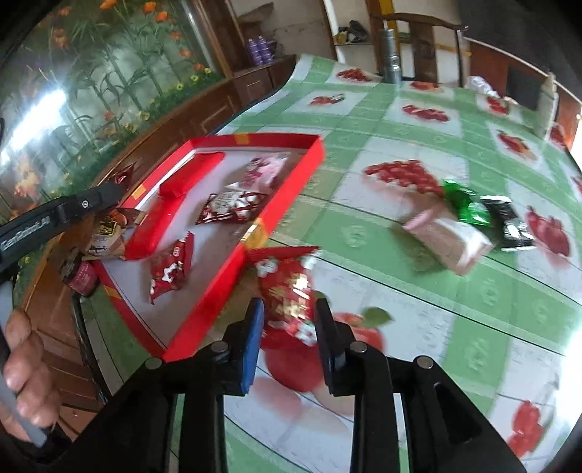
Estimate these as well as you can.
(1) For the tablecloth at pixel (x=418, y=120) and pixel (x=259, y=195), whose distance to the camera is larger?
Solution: tablecloth at pixel (x=418, y=120)
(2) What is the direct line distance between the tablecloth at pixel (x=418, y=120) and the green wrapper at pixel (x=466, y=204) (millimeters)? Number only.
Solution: 216
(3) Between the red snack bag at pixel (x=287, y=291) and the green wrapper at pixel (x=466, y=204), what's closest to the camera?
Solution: red snack bag
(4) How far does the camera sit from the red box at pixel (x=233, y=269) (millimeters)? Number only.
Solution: 164
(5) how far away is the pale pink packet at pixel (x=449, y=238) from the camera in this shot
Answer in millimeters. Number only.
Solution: 136
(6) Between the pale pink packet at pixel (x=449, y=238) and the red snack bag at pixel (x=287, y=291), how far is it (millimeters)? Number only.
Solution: 126
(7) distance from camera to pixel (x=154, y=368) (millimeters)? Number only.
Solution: 62
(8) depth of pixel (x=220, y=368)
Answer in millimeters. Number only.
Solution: 69
